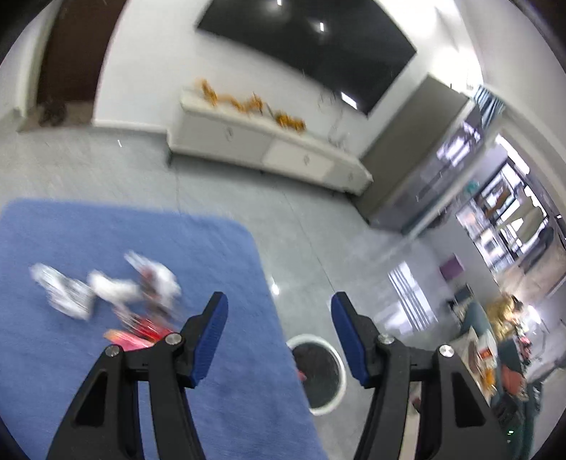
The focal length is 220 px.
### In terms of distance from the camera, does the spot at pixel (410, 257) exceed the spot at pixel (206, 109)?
Yes.

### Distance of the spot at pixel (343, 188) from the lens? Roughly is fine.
~2.1 m.

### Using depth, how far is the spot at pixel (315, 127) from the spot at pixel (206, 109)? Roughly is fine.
~1.0 m.

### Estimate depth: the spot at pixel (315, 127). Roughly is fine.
~1.7 m.

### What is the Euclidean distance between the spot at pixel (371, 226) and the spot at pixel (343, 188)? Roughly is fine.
~0.5 m.

